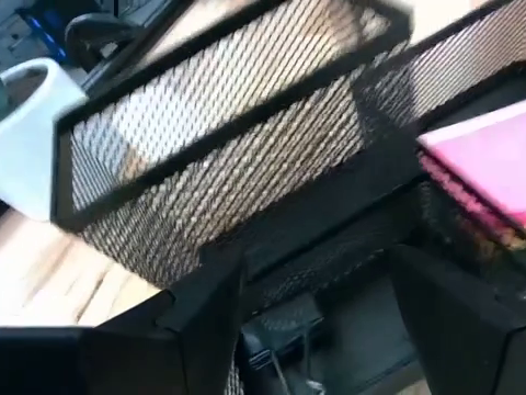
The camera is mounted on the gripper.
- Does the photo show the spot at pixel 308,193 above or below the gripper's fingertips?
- above
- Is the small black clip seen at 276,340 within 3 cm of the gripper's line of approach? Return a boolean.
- false
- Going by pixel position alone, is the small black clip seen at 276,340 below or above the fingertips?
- below
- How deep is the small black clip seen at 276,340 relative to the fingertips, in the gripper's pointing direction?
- 0.7 in
